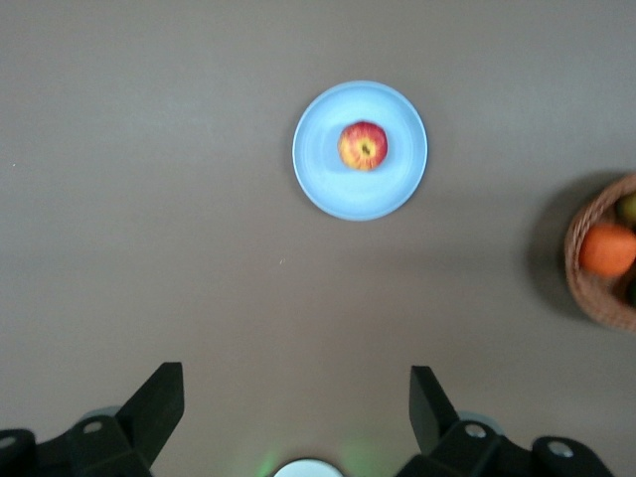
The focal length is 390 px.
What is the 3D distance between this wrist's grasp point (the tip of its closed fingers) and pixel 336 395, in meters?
0.569

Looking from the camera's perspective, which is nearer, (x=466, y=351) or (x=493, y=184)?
(x=493, y=184)

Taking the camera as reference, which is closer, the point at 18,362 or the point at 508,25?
the point at 508,25

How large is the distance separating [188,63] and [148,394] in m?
0.562

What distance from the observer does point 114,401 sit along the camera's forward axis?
70.8 centimetres

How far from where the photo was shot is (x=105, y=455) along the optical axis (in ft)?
0.294

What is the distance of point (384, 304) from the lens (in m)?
0.648

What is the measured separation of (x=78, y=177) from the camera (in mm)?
611

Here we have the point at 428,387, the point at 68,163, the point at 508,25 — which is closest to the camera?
the point at 428,387

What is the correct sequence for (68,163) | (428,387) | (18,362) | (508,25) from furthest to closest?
(18,362)
(68,163)
(508,25)
(428,387)

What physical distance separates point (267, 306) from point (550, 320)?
47.9 centimetres

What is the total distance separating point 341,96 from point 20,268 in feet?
1.988

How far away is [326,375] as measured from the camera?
68.2cm

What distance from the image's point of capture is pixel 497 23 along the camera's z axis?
0.544 meters

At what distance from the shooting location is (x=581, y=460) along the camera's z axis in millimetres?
93

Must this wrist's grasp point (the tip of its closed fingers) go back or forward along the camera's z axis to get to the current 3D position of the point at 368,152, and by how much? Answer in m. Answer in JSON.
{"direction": "forward", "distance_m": 0.364}

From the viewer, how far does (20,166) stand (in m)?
0.609

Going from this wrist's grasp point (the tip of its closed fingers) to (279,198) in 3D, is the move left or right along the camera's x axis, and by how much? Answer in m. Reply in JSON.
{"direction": "left", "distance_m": 0.055}

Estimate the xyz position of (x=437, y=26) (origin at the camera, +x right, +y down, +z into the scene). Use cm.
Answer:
(16.7, -31.0, 54.7)

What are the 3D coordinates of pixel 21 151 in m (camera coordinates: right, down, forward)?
(-0.474, -0.144, 0.603)

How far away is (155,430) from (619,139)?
2.331ft

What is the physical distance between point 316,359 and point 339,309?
0.102 m

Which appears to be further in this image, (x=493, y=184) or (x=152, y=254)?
(x=152, y=254)

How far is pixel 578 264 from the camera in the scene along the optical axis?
57.2 cm

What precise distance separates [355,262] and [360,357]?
0.172 m

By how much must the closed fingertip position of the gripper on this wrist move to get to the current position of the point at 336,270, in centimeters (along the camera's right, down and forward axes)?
(3.5, -1.6, 47.2)

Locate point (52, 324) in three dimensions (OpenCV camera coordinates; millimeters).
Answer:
(-474, 144, 673)
